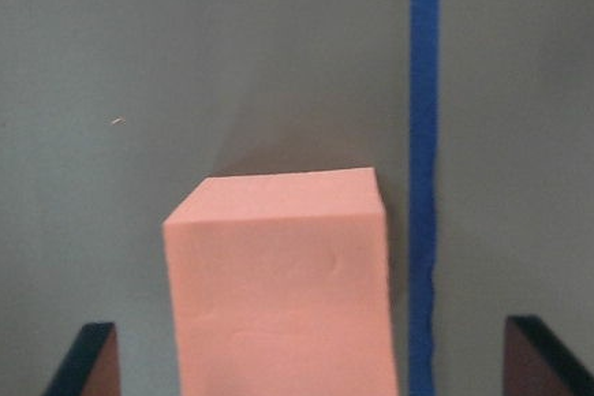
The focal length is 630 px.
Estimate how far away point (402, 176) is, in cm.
22.4
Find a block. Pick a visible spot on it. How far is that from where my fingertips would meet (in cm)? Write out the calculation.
Where the fingertips would meet: pixel (306, 334), depth ≈ 16.0 cm
Block: pixel (276, 257), depth ≈ 17.0 cm
Ahead = object depth − fingertip depth = 17.0 − 16.0 = 1.0 cm
Right of the fingertips ≈ -0.7 cm
Down from the fingertips ≈ -1.7 cm
Total distance = √(ahead² + right² + down²) = √(1.0² + (-0.7)² + (-1.7)²) = 2.1 cm
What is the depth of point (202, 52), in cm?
22.7
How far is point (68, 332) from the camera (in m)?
0.24
